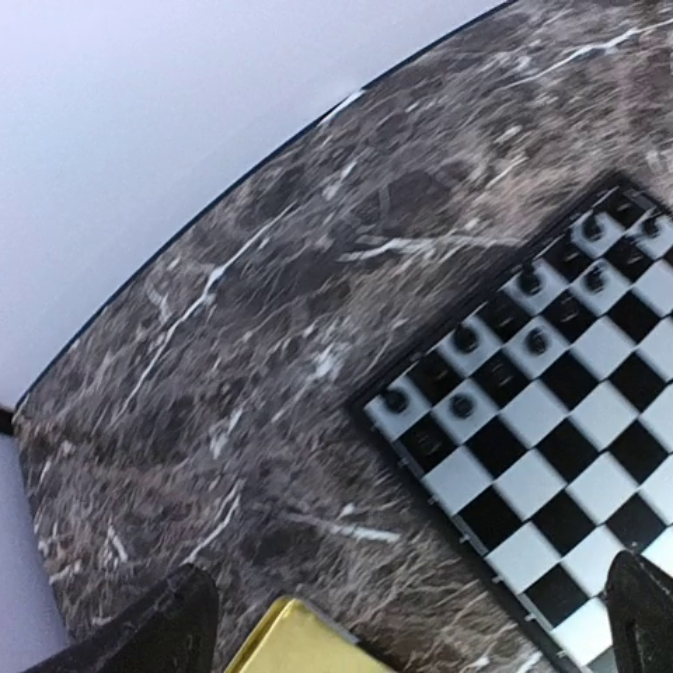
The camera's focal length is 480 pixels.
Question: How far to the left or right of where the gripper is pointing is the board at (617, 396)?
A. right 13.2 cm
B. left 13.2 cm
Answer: A.

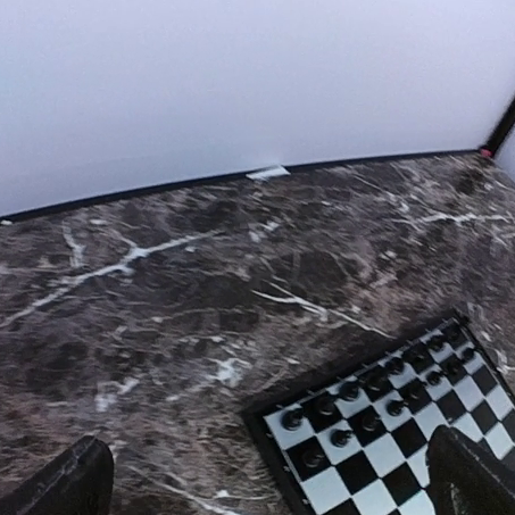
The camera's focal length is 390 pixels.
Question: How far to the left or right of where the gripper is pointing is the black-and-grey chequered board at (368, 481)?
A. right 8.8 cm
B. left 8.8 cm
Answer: A.

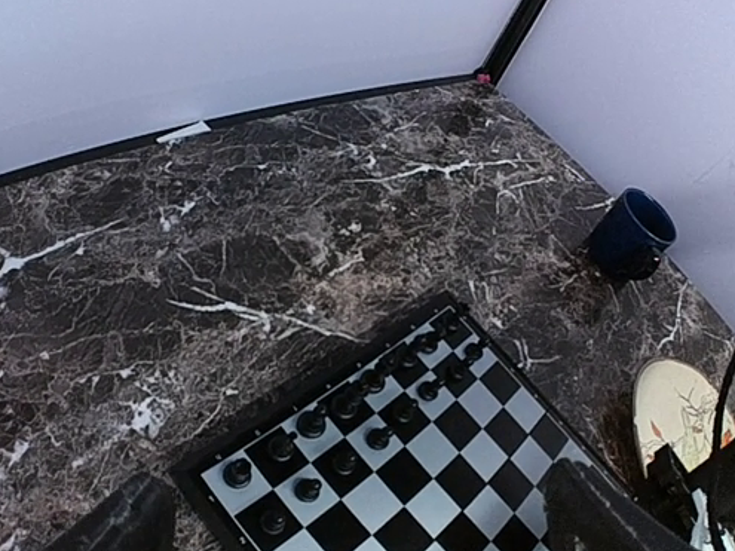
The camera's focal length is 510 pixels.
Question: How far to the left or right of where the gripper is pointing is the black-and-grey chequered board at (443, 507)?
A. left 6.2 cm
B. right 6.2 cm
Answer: B.

